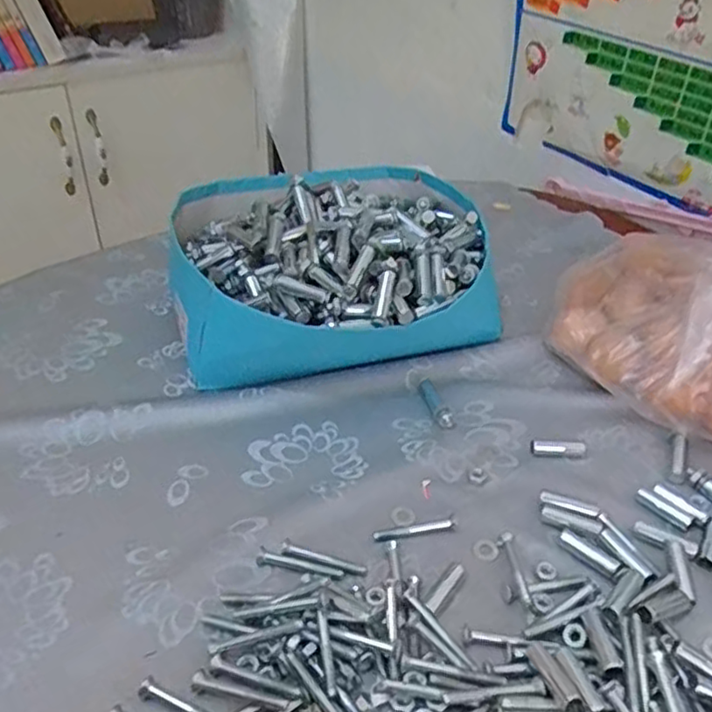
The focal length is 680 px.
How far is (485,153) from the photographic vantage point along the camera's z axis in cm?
101.7

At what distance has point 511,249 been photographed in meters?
0.776

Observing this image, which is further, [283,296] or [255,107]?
[255,107]

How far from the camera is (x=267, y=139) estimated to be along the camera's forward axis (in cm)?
140.4

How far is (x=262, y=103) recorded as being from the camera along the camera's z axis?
1380 mm

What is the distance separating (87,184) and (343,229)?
0.929 meters

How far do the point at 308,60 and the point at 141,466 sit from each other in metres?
1.101

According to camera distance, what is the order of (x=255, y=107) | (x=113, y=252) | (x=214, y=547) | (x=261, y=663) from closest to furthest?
(x=261, y=663) < (x=214, y=547) < (x=113, y=252) < (x=255, y=107)

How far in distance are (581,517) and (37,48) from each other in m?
1.426

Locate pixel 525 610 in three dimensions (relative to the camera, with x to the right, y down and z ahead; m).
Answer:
(0.102, 0.153, 0.411)

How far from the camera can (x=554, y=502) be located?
470 millimetres

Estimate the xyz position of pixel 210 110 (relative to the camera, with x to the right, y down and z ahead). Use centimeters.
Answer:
(-29.1, -49.0, 136.0)

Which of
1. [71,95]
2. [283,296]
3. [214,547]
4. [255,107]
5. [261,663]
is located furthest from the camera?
[255,107]

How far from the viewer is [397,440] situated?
0.529 m

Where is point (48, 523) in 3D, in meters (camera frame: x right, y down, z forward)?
(-0.205, 0.112, 0.455)

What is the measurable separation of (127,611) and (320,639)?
0.118 m

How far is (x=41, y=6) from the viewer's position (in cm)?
130.9

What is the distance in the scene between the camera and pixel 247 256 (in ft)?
1.882

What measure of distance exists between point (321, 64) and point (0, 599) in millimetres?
1183

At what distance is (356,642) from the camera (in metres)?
0.381

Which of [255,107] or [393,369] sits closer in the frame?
[393,369]

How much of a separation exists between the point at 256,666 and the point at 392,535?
0.391 ft

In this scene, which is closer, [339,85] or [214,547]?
[214,547]
